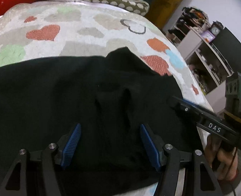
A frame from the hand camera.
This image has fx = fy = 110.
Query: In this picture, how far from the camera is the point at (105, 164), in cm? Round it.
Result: 10 cm.
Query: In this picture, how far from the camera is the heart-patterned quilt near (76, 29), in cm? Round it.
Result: 22 cm.
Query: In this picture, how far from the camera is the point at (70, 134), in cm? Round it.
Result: 9 cm.
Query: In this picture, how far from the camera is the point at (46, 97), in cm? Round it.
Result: 10 cm.
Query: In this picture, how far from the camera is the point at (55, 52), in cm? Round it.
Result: 16 cm.
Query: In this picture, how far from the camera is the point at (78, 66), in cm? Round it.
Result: 13 cm.
